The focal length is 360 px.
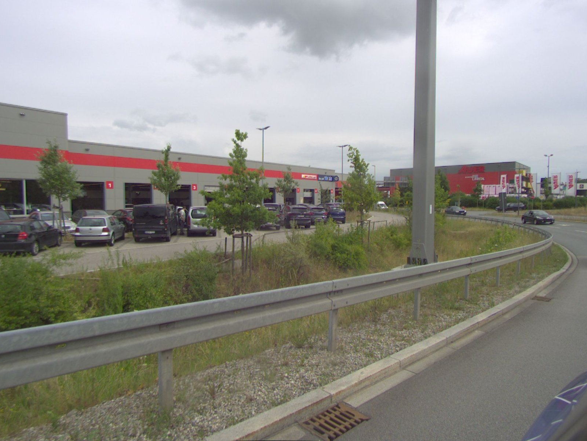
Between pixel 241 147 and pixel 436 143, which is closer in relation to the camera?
pixel 436 143

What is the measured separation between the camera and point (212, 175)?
44104 millimetres

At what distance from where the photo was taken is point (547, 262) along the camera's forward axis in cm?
1282

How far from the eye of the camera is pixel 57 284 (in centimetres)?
990

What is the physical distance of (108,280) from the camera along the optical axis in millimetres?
10012

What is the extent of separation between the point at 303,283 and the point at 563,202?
251 ft

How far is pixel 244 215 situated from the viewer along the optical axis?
14.8 metres

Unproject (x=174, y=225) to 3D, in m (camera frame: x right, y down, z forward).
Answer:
(-7.96, 0.28, 23.84)

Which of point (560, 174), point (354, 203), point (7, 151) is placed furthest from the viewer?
point (560, 174)

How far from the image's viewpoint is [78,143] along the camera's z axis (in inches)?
1257

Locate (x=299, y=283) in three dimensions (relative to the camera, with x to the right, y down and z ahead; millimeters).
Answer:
(233, 2663, 16213)

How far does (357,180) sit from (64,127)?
83.0 ft

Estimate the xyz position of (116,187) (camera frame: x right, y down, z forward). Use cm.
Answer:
(-1736, -312, 3476)

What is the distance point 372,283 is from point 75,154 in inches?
1127

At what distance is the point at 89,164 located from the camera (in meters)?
32.7

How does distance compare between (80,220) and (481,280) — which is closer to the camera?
(481,280)

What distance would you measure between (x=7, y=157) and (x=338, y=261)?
1048 inches

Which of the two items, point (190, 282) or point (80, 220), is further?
point (80, 220)

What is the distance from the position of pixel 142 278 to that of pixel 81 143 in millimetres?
27984

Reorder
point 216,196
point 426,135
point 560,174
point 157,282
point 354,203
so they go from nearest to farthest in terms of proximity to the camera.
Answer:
point 426,135 < point 157,282 < point 216,196 < point 354,203 < point 560,174

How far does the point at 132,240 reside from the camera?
1955 centimetres

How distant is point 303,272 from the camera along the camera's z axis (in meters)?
16.4

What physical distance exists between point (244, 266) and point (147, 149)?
1096 inches
